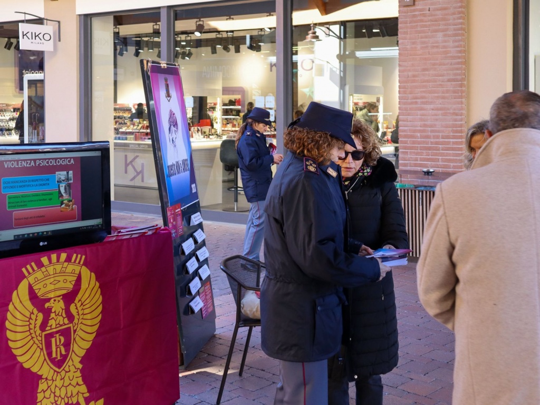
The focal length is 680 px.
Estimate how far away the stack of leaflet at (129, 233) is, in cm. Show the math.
Endpoints: (108, 235), (162, 227)
Real size ≈ 30.5 cm
Size in the image = √((162 − 108)² + (235 − 227)²) = 55 px
Distance = focal length × real size ÷ size in the image = 680 × 30.5 ÷ 55 = 377.1 cm
